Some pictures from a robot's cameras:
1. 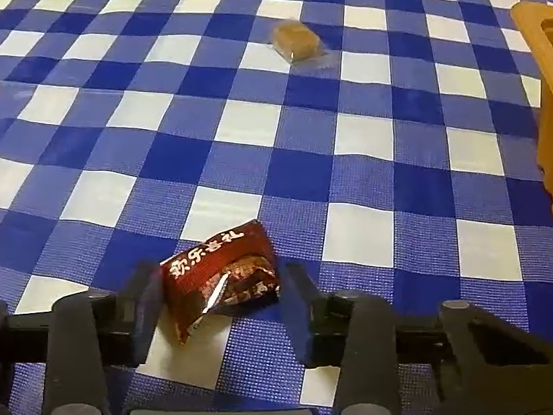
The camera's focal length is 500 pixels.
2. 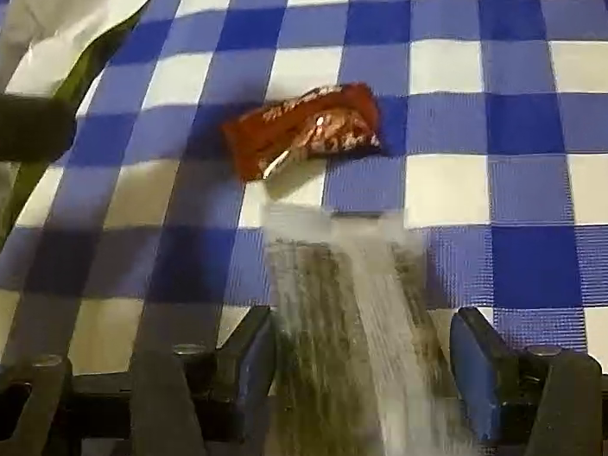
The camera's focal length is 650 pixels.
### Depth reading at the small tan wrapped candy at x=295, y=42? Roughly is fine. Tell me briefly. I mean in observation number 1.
Estimated at 10 inches.

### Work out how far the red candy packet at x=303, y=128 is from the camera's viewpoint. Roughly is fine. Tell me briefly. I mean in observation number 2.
9 inches.

